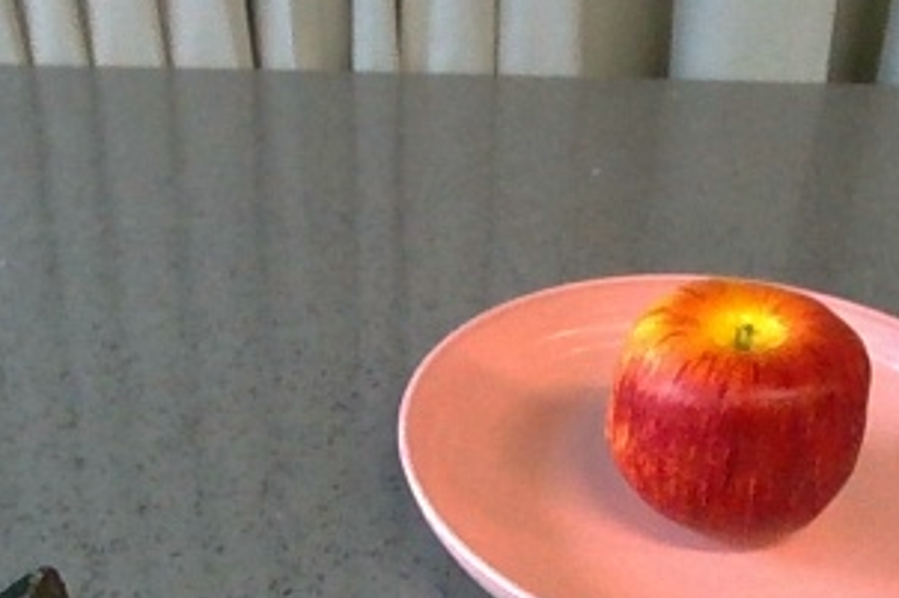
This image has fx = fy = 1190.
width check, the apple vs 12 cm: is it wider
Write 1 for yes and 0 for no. 0
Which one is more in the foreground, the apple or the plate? the apple
